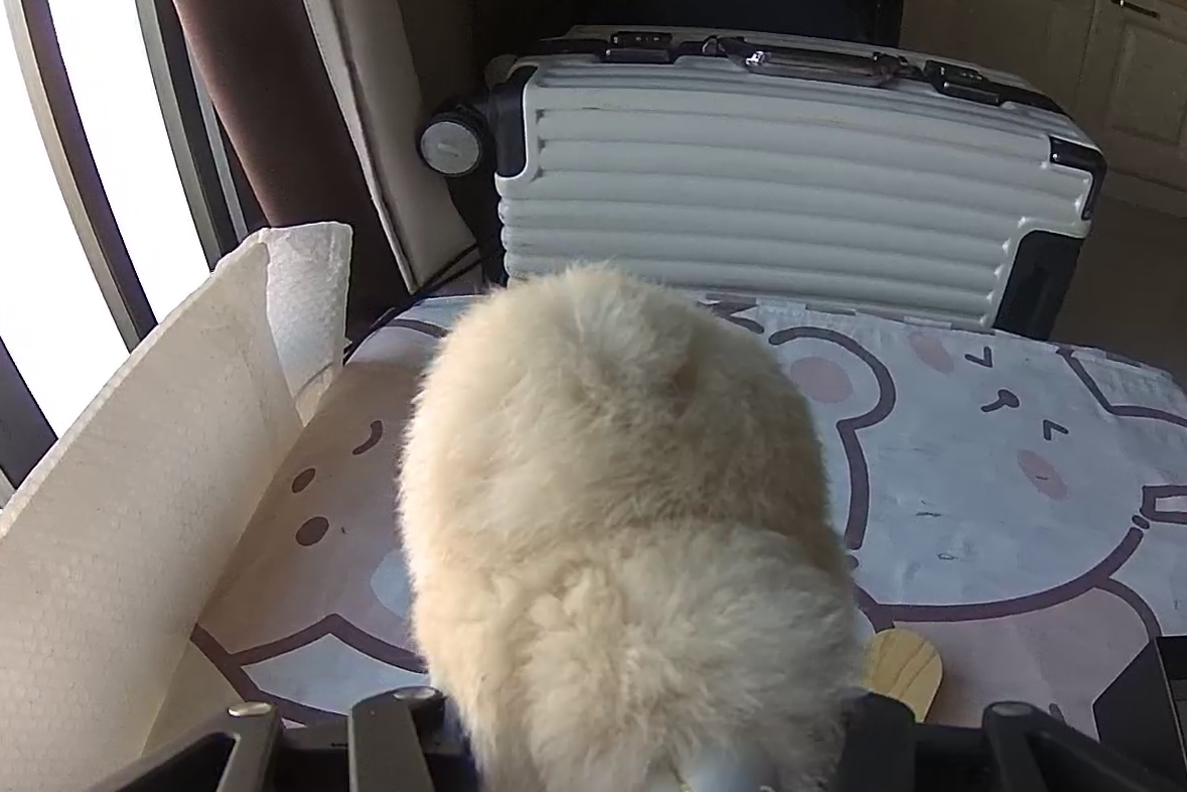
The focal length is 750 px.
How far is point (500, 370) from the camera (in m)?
0.113
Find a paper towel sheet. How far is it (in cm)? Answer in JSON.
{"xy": [92, 497], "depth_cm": 31.6}
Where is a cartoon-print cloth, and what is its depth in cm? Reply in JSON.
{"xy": [1018, 478], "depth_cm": 47.0}
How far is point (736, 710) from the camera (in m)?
0.092
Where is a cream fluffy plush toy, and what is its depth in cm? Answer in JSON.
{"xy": [623, 538], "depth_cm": 10.3}
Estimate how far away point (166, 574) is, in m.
0.376
